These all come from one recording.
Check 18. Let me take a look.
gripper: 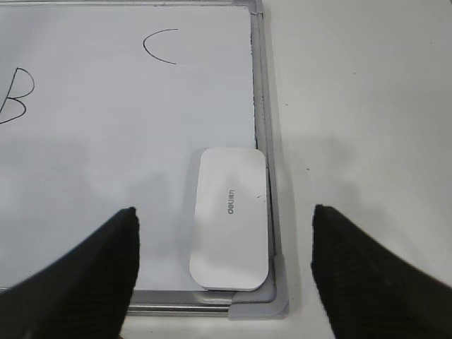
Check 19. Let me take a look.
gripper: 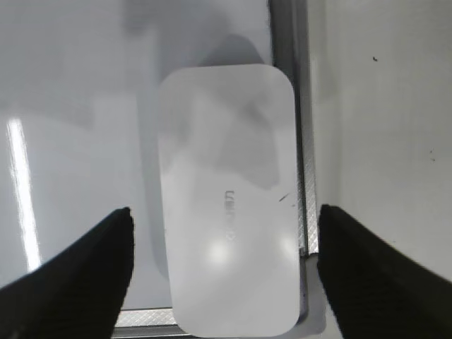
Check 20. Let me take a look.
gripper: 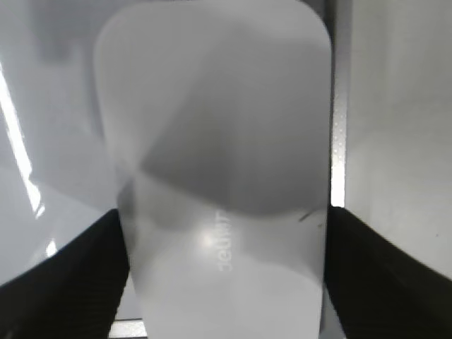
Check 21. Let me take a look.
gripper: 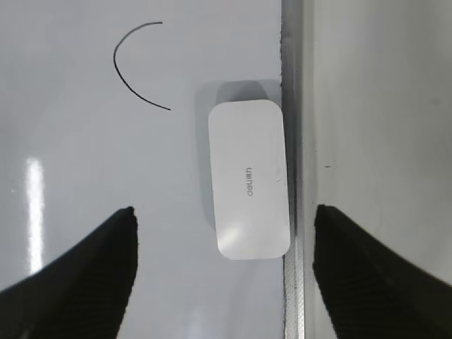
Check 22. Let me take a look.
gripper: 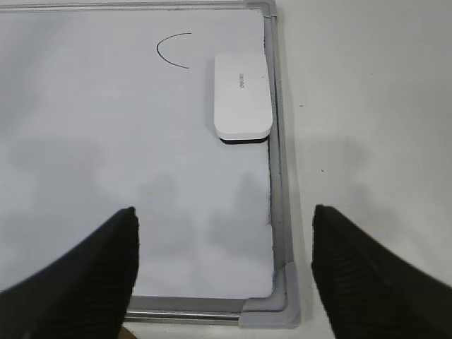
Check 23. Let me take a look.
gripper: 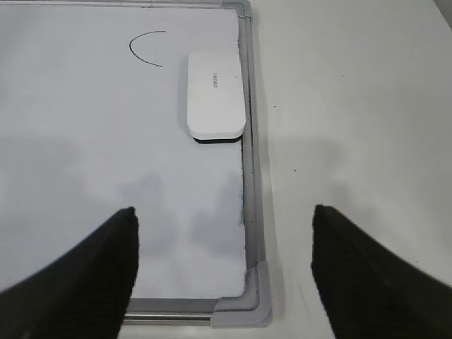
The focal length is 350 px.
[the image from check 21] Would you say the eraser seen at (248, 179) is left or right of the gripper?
The lateral correction needed for the eraser seen at (248, 179) is to the right.
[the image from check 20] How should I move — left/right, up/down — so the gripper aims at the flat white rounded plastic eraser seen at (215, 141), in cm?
Depth aside, aligning with the flat white rounded plastic eraser seen at (215, 141) needs a move of 0.2 cm to the left and 3.9 cm up.
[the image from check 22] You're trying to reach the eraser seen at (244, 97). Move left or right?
The side of the gripper that the eraser seen at (244, 97) is on is the right.
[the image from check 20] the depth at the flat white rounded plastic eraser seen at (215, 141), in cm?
The flat white rounded plastic eraser seen at (215, 141) appears at a camera distance of 9.3 cm.
